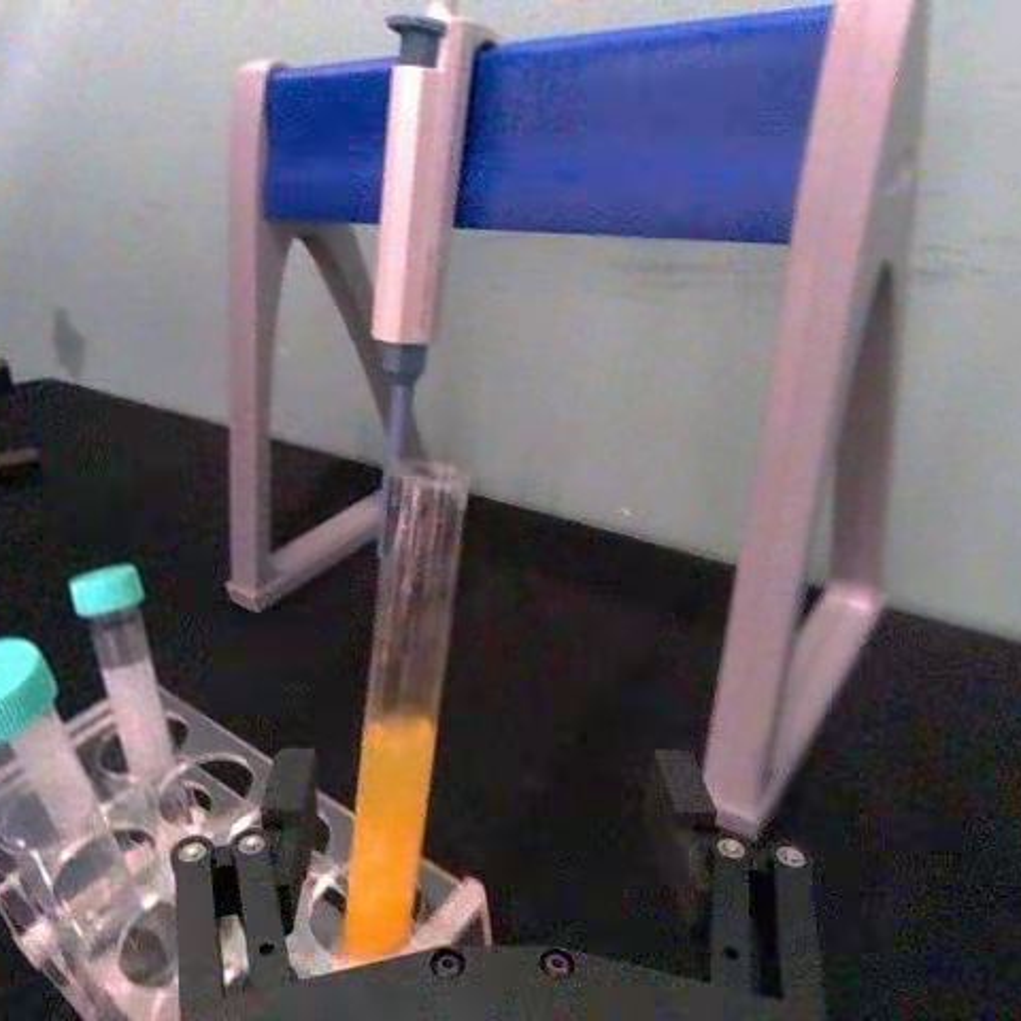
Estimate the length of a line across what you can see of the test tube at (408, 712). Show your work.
Real span ≈ 1.7 cm
Edge pixels: (367, 708), (437, 716)
Span in the image = sqrt((437 - 367)^2 + (716 - 708)^2) = 70 px
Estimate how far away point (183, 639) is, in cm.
45.4
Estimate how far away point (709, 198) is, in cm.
27.2
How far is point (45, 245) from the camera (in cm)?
79.9
